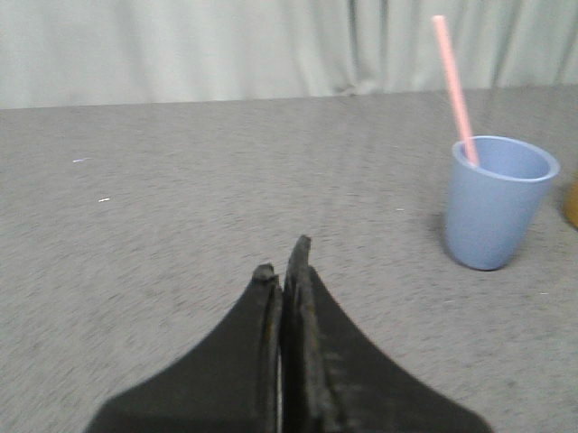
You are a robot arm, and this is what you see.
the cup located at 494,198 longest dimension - 0.119 m
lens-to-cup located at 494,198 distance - 0.355 m
